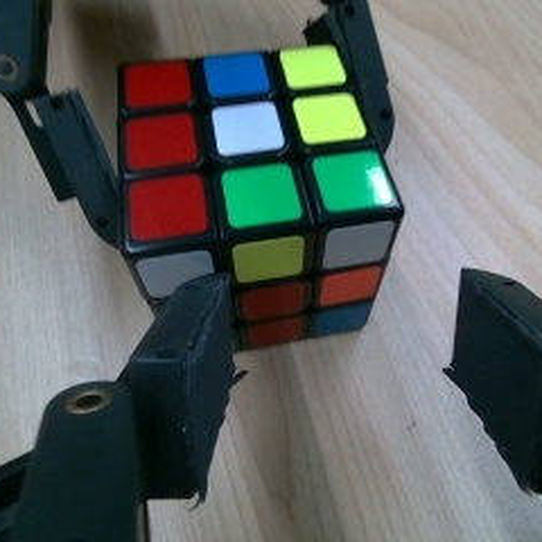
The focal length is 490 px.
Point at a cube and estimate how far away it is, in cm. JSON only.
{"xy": [260, 193], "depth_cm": 8.6}
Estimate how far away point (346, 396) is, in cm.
13.6
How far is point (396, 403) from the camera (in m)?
0.136
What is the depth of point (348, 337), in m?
0.145
